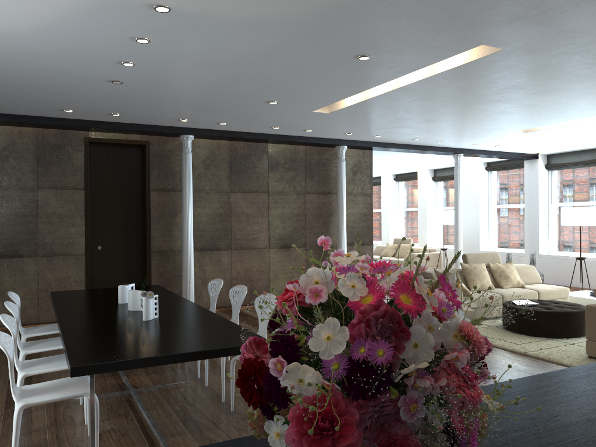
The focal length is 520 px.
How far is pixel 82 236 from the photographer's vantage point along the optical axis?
25.9ft

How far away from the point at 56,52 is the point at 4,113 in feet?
10.4

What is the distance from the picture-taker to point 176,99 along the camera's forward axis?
6.31m

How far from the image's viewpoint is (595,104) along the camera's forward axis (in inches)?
266

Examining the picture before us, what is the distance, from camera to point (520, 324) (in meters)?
6.63

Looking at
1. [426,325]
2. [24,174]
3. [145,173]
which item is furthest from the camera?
[145,173]

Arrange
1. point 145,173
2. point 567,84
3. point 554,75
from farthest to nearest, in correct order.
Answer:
point 145,173 > point 567,84 > point 554,75

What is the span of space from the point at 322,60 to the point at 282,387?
428cm

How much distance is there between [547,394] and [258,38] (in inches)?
135

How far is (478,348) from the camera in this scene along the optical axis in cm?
98

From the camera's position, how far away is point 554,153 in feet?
39.1

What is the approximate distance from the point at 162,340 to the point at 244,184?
5.90 m

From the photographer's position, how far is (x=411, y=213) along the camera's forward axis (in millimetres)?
16522

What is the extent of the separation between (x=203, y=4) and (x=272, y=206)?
5.95 metres

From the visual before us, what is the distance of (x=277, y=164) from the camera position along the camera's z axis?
30.8 ft

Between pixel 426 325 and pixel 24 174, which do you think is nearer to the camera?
pixel 426 325

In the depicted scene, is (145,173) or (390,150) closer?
(145,173)

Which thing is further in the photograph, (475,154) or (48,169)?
(475,154)

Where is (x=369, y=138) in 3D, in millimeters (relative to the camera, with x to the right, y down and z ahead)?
(1311, -1557, 9487)

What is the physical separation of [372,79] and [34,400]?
422 cm

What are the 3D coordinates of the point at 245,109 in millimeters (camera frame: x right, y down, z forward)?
(-693, -1522, 6869)

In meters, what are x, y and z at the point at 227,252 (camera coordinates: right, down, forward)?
(-1.23, 0.51, 8.96)

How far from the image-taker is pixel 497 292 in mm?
7880
